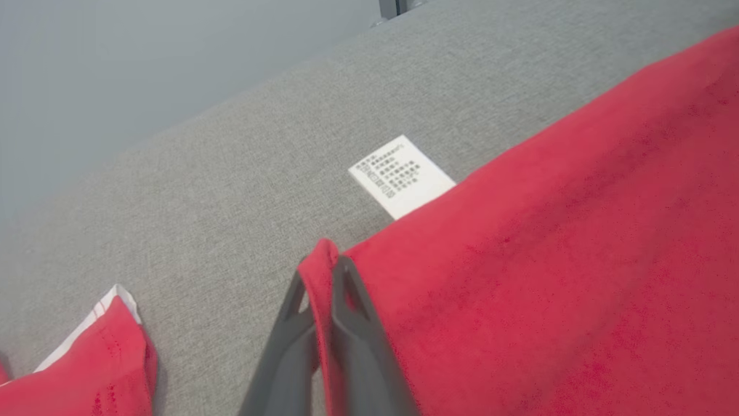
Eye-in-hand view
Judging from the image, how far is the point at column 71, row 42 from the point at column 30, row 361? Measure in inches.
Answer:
They're about 18.5 inches apart.
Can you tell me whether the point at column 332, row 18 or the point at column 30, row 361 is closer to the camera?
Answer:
The point at column 30, row 361 is nearer the lens.
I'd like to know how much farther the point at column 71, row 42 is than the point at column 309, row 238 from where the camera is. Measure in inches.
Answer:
Estimated 10.5 inches.
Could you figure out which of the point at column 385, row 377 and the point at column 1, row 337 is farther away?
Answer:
The point at column 1, row 337 is further.
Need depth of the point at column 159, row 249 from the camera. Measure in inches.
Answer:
7.5 inches, roughly.
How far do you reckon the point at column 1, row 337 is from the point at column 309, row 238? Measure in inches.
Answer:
Roughly 7.7 inches.
